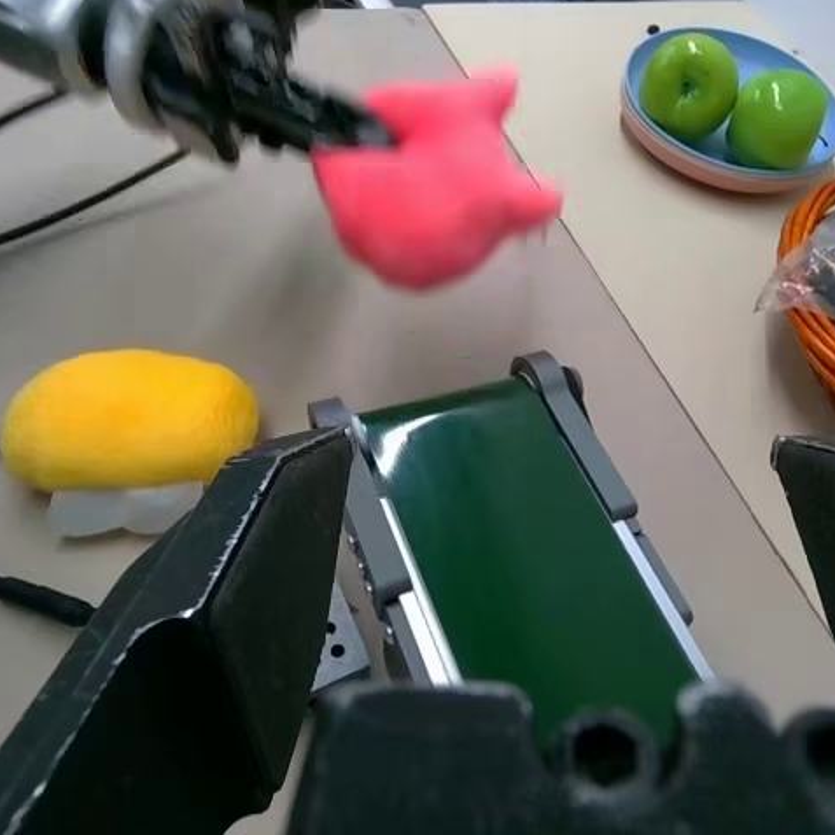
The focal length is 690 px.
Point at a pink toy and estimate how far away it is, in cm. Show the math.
Location: (419, 209)
Edge pixels: (331, 216), (506, 149)
Span in the image = √((506 - 331)² + (216 - 149)²) = 187 px
Physical span ≈ 8.1 cm
Distance = focal length · physical span / span in the image = 690 · 8.1 / 187 = 29.9 cm
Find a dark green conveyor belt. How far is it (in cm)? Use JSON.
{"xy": [548, 611], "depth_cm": 26.2}
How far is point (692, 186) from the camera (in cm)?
54.5
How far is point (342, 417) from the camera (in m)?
0.284
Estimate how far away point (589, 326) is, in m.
0.441
